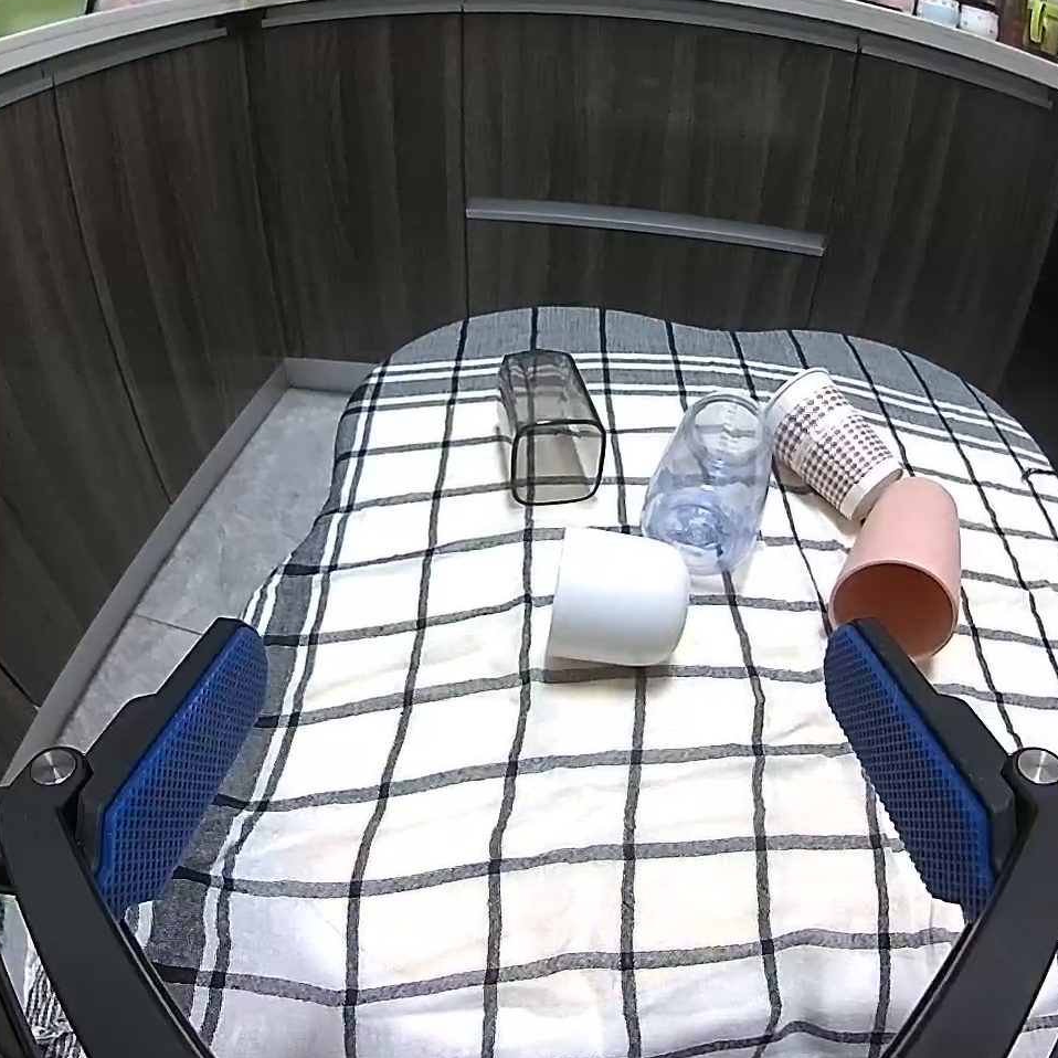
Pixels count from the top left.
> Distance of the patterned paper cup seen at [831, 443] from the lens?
Roughly 42.0 cm.
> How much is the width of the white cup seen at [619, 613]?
Probably around 6.5 cm.
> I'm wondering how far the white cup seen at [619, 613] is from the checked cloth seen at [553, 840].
Estimated: 11.1 cm.
